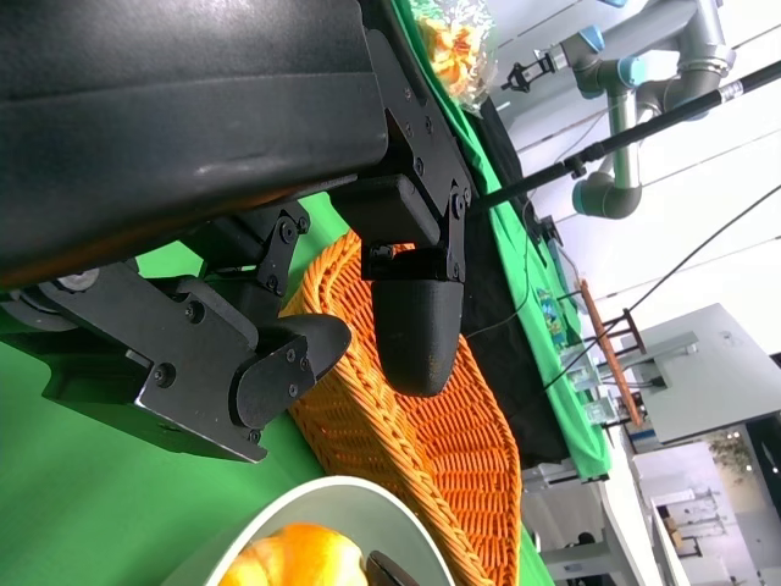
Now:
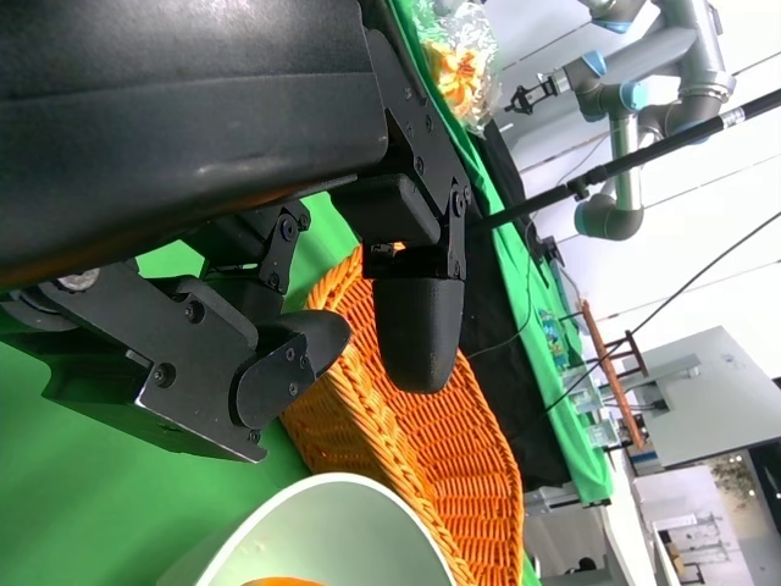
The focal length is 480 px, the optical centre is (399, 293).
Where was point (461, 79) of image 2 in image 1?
[457, 57]
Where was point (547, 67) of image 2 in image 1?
[544, 43]
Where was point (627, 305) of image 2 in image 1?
[626, 284]
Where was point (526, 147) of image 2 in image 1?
[523, 125]
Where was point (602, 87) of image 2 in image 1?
[600, 63]
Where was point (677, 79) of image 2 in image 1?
[676, 54]
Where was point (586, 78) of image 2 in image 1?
[583, 54]
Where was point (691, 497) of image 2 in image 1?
[689, 473]
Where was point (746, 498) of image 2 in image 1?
[743, 473]
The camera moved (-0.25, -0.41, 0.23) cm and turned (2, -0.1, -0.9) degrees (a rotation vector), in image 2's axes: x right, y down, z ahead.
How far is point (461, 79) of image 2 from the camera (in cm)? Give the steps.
Match in image 1: (457, 57)
Lens distortion: small
Without the rotation = (457, 57) rotated by (-2, 0.1, 0.9) degrees = (460, 78)
Disparity in x = 460 - 461 = -1 px, too small to triangulate
Depth by eye ≈ 80.9 cm
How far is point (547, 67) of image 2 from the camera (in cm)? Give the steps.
Match in image 1: (544, 43)
Lens distortion: small
Without the rotation = (544, 43) rotated by (-2, 0.1, 0.9) degrees = (546, 66)
Disparity in x = 546 - 547 = -1 px, too small to triangulate
Depth by eye ≈ 142.9 cm
